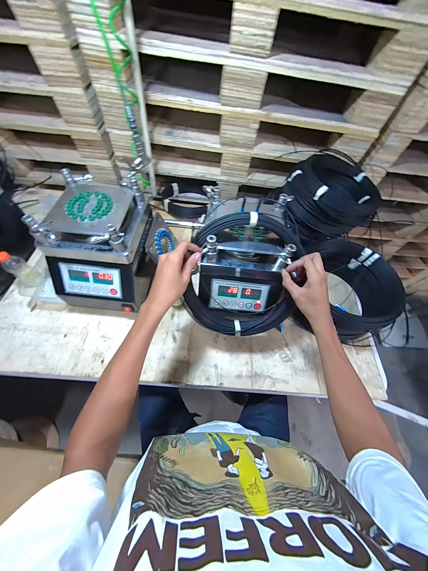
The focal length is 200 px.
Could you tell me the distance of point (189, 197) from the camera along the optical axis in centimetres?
105.1

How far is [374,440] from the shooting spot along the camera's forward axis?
0.34 metres

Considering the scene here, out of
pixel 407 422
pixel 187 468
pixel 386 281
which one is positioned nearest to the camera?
pixel 187 468

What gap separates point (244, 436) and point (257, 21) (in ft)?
3.43

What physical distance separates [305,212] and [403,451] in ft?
5.33

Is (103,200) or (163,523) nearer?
(163,523)

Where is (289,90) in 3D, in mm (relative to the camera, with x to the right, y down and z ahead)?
(318, -820, 835)

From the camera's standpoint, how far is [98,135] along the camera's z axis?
82.9 cm

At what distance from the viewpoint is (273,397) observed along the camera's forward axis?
25.53 inches

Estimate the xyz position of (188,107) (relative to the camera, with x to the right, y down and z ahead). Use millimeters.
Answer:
(-92, -646, 719)

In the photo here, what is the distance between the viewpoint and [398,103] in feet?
2.27

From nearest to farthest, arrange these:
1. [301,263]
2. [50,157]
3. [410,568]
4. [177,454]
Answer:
[410,568], [177,454], [301,263], [50,157]

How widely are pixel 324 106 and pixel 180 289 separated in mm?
1030

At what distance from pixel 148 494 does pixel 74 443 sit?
0.15 m

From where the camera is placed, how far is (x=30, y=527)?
20.0 cm

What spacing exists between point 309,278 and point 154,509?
0.39 meters

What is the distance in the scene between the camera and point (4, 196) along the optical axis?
660 millimetres

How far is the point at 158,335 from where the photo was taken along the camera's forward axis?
0.62 m

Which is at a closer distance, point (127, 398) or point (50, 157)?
point (127, 398)

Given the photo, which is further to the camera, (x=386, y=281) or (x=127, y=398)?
(x=386, y=281)

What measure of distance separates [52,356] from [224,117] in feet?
3.22

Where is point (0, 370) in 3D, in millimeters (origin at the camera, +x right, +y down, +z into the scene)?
(-577, 229, 536)

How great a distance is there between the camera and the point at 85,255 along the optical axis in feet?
1.57
